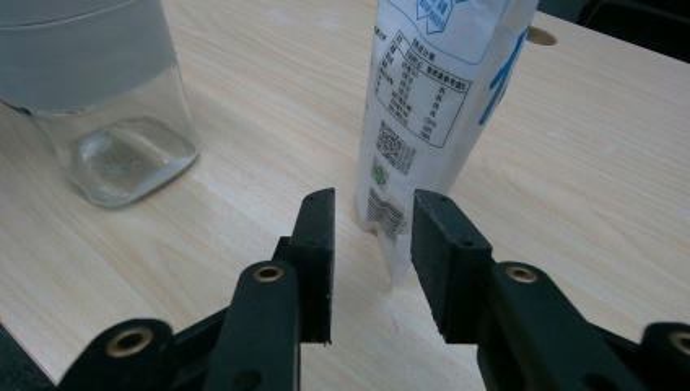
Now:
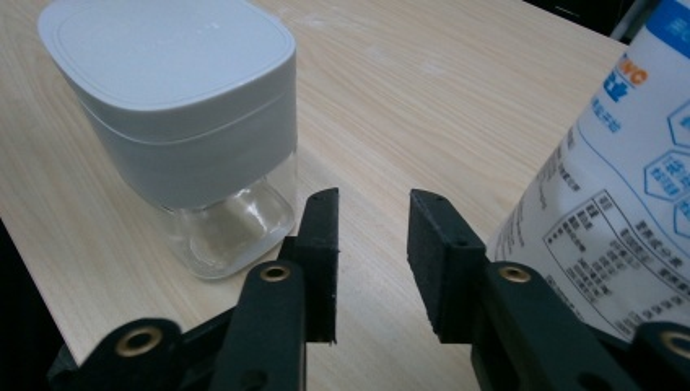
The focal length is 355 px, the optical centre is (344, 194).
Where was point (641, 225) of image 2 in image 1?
[415, 41]
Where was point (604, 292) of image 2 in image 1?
[409, 111]
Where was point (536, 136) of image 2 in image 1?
hidden
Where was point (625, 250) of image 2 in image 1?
[410, 66]
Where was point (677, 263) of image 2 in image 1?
[433, 58]
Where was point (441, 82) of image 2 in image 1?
[339, 35]
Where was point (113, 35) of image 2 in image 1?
out of view
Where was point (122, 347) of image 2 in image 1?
on the gripper
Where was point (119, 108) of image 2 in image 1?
out of view
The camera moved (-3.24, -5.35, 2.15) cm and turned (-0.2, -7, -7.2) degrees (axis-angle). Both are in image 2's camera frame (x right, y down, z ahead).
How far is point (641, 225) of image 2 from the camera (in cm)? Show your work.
In image 1: (415, 41)
Lens distortion: small
Corrected for the turn = (415, 41) rotated by (0.2, 7, 7.2) degrees = (481, 47)
Shift in y = 47 - 225 = -178 px
Pixels from centre = 47 - 194 = -147 px
Depth = (focal length · move down - pixels from centre · move ahead) / shift = (355 · (-5.35) - (-147) · 2.15) / (-178) = (-1899.25 - (-316.05)) / (-178) = -1583.2 / (-178) = 8.9 cm
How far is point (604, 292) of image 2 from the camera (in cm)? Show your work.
In image 1: (409, 111)
Lens distortion: small
Corrected for the turn = (409, 111) rotated by (0.2, 7, 7.2) degrees = (466, 119)
Shift in y = 119 - 292 = -173 px
Pixels from centre = 119 - 194 = -75 px
Depth = (focal length · move down - pixels from centre · move ahead) / shift = (355 · (-5.35) - (-75) · 2.15) / (-173) = (-1899.25 - (-161.25)) / (-173) = -1738 / (-173) = 10.0 cm
